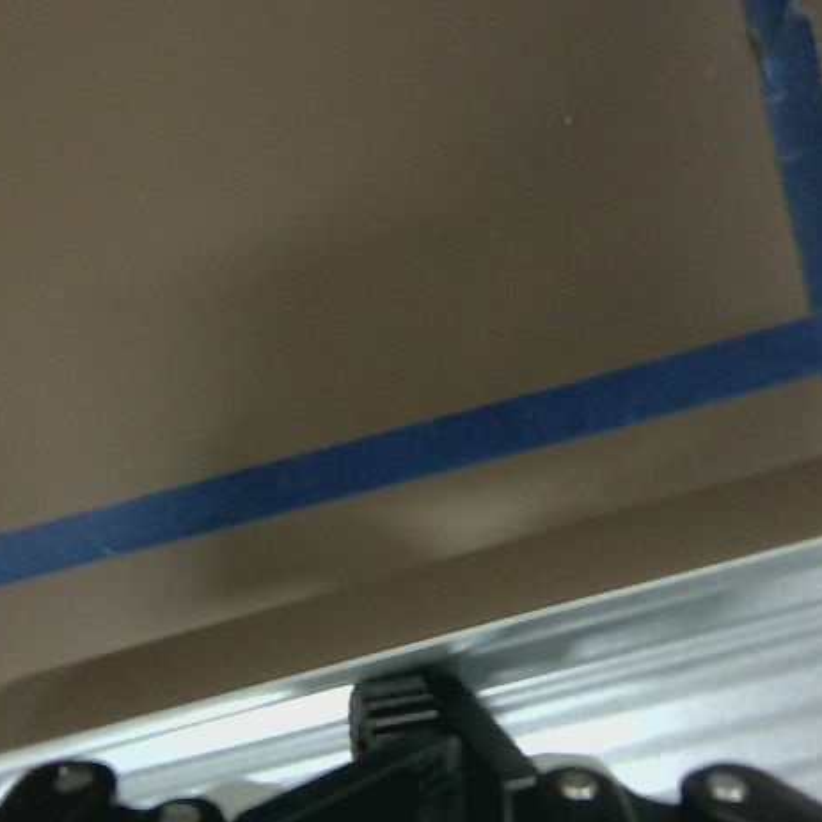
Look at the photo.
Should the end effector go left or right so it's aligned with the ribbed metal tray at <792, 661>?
right
